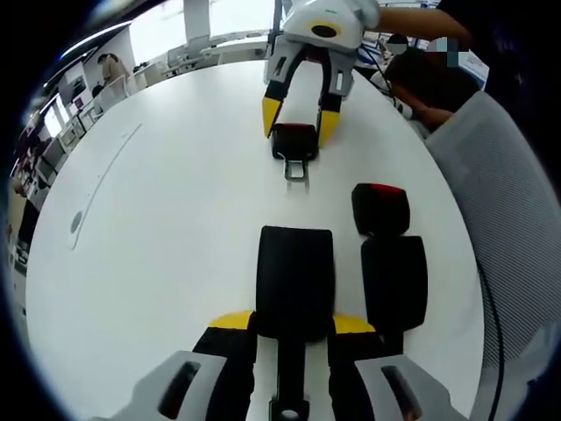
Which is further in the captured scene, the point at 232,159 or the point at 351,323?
the point at 232,159

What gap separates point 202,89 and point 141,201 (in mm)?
340

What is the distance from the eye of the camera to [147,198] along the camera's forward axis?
17.7 centimetres

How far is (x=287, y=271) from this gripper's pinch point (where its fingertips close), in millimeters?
30

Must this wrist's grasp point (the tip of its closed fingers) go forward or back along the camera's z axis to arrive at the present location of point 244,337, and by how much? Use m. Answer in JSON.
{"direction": "back", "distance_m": 0.041}

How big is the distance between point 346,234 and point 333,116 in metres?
0.137

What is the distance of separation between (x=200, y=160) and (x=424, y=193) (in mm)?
289

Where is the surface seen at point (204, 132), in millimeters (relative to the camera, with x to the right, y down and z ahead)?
(-125, -136, 234)

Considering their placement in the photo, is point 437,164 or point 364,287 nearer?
point 364,287

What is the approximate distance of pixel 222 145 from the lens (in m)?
0.217

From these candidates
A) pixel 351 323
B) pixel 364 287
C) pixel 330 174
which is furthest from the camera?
pixel 330 174

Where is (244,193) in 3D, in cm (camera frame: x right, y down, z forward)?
(-4.4, -2.9, 18.1)

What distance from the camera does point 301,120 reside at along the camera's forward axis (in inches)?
9.72

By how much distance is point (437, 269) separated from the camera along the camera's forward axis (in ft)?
0.479

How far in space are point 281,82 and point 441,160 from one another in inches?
11.07

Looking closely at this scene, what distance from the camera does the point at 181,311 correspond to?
0.413 feet

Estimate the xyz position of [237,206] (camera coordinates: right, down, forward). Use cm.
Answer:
(-4.8, -1.6, 17.4)

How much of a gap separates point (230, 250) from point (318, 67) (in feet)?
1.913

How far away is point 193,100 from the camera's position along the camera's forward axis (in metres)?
0.299

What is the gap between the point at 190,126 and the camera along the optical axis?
244 millimetres

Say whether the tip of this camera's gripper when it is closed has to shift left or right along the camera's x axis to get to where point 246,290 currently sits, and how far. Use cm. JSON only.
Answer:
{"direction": "left", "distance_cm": 3.6}

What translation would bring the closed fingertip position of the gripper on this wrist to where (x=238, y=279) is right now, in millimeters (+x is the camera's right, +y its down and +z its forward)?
(-44, -13, 27)

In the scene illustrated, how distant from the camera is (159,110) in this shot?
0.293 meters

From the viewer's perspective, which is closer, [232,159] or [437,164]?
[232,159]

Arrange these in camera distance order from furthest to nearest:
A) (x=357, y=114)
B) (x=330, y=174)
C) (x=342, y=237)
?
(x=357, y=114) > (x=330, y=174) > (x=342, y=237)

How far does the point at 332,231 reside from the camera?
0.538ft

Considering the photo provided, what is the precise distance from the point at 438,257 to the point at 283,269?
0.571 ft
